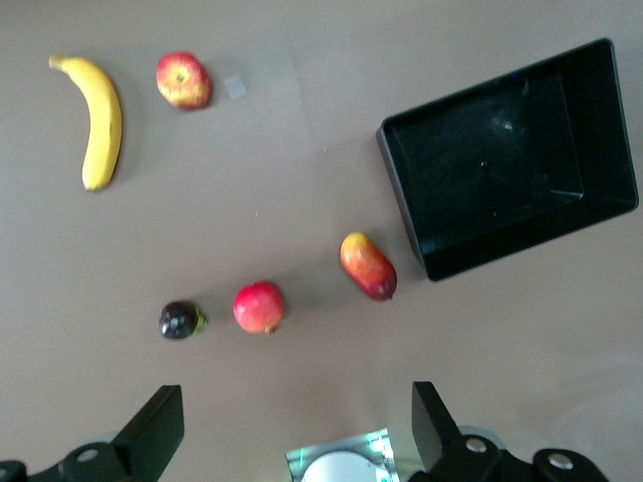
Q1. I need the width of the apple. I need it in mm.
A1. around 70 millimetres

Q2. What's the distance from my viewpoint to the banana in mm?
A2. around 550 millimetres

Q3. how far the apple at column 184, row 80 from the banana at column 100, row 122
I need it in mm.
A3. around 143 millimetres

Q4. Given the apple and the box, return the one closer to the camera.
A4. the apple

